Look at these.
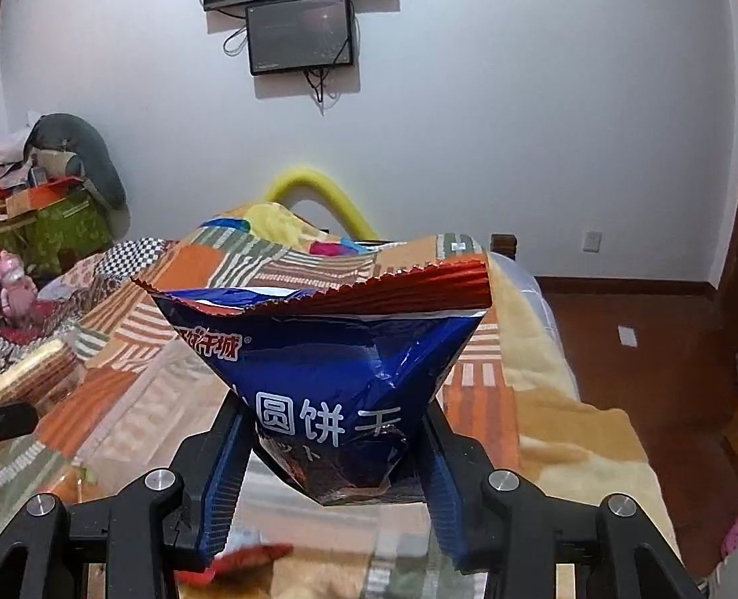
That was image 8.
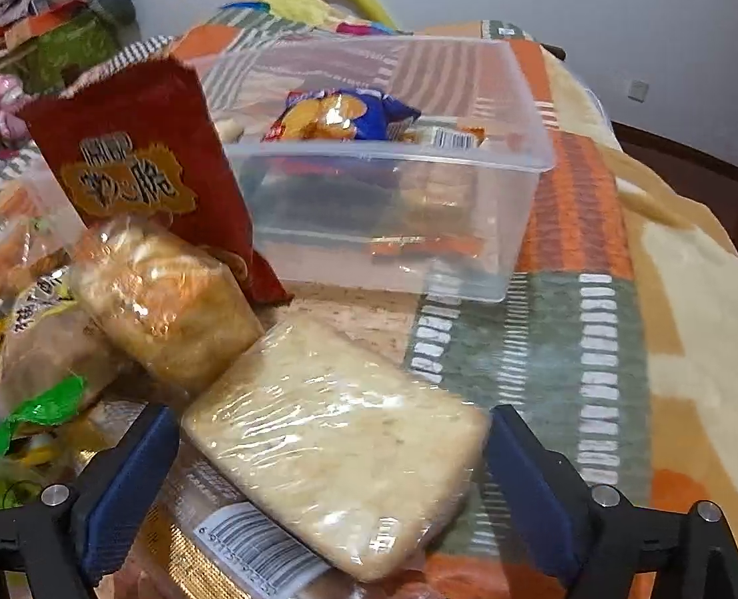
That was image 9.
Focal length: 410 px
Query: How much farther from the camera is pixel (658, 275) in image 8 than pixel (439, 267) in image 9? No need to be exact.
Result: 1.5 meters
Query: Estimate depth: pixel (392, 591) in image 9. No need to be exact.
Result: ~0.1 meters
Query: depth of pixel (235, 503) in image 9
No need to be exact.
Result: ~0.1 meters
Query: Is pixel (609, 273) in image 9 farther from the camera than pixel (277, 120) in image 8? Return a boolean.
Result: false
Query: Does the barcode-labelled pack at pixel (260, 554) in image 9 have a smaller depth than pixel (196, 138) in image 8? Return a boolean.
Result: true
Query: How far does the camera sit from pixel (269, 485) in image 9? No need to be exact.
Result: ~0.1 meters
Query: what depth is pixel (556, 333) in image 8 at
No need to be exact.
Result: ~0.6 meters
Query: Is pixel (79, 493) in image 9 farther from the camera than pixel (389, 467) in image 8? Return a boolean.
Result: false
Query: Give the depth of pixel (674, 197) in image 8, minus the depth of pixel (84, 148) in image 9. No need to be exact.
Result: 1.4 meters
